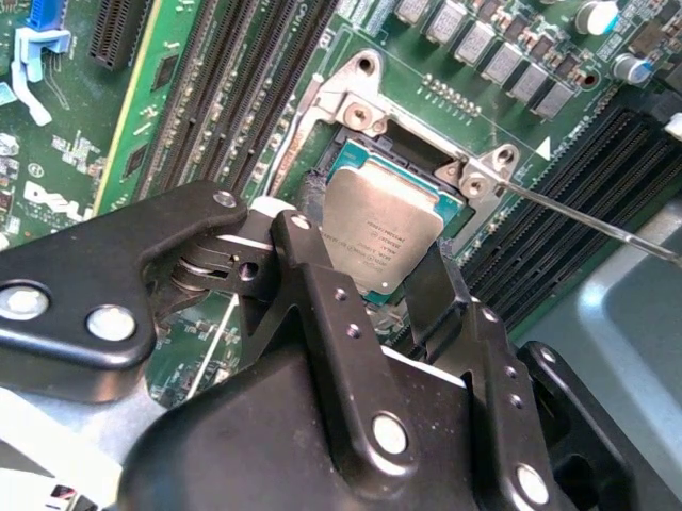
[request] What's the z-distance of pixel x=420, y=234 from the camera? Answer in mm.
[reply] 147 millimetres, roughly.
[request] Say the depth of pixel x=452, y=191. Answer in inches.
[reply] Approximately 5.8 inches.
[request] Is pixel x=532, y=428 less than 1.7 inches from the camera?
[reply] no
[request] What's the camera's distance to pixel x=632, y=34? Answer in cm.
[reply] Around 12.2 centimetres.
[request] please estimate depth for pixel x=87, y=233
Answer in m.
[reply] 0.072 metres or so.
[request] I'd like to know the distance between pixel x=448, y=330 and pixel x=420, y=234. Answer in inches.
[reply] approx 1.5 inches
